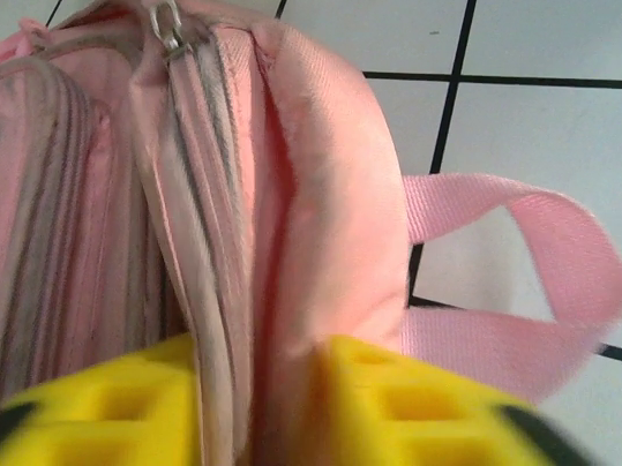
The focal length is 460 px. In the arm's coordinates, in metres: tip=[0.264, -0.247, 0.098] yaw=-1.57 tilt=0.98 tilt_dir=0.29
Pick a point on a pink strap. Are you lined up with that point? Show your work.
Pink strap: at (523, 356)
Going straight down, the gripper lands at: (265, 357)
Error right in the image ≈ 0.056 m
Error up in the image ≈ 0.007 m
Image right, in the arm's axes = (cos(yaw), sin(yaw)) = (cos(-1.57), sin(-1.57)) = (0.001, -1.000)
Image up, in the arm's axes = (-sin(yaw), cos(yaw)) = (1.000, 0.001)
Move = error right · image right + error up · image up = 0.056 · (0.001, -1.000) + 0.007 · (1.000, 0.001) = (0.007, -0.056) m
Goal = tip + move = (0.264, -0.247) + (0.007, -0.056) = (0.271, -0.303) m
Length of the move = √(0.007² + (-0.056)²) = 0.056 m
Lined up (within 0.02 m)? 0.056 ≥ 0.02, so no
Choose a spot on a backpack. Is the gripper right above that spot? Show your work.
Backpack: at (166, 212)
Going straight down, the gripper lands at: (265, 357)
Error right in the image ≈ -0.010 m
Error up in the image ≈ 0.024 m
Image right, in the arm's axes = (cos(yaw), sin(yaw)) = (cos(-1.57), sin(-1.57)) = (0.001, -1.000)
Image up, in the arm's axes = (-sin(yaw), cos(yaw)) = (1.000, 0.001)
Move = error right · image right + error up · image up = -0.010 · (0.001, -1.000) + 0.024 · (1.000, 0.001) = (0.024, 0.010) m
Goal = tip + move = (0.264, -0.247) + (0.024, 0.010) = (0.288, -0.237) m
Length of the move = √(0.024² + 0.010²) = 0.026 m
Lined up (within 0.02 m)? 0.026 ≥ 0.02, so no
